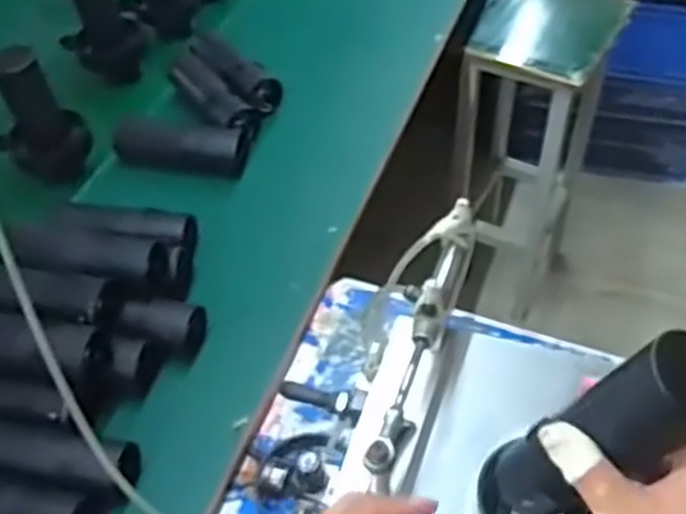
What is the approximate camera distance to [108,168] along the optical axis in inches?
41.49

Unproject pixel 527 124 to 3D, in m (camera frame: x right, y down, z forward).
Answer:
(0.443, -0.303, 1.871)

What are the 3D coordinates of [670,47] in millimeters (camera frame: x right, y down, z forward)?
(779, -485, 1873)

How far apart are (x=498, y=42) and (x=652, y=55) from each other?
527 mm

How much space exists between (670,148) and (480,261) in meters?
0.606

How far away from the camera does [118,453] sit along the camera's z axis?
678 mm

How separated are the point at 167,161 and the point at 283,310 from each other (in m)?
0.294

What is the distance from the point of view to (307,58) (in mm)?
1243

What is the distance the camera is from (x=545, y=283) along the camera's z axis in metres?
1.874

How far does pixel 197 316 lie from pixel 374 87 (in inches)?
19.72

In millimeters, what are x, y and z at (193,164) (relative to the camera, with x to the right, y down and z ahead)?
(-189, -113, 1048)

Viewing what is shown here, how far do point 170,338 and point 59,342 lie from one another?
123mm

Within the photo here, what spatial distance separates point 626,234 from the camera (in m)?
2.025

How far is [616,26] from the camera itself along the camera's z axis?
1.457 m

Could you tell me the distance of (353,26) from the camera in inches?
52.65

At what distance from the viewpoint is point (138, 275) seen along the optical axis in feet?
2.639

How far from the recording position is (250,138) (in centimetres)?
107.3
